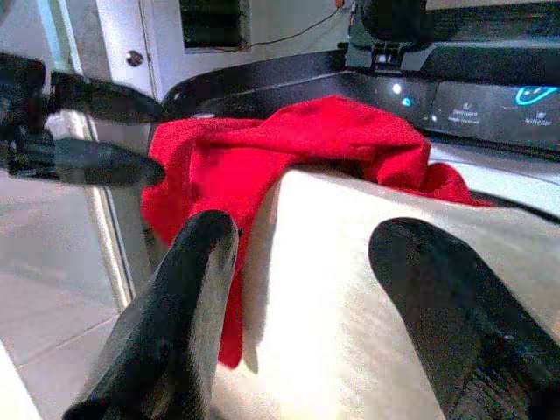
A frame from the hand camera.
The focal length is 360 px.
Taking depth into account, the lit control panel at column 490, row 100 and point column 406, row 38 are 115 mm apart.
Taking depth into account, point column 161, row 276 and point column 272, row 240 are 144 mm apart.
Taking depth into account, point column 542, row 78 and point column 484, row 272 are 364 mm apart.
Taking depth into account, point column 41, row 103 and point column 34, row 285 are 270 mm apart.
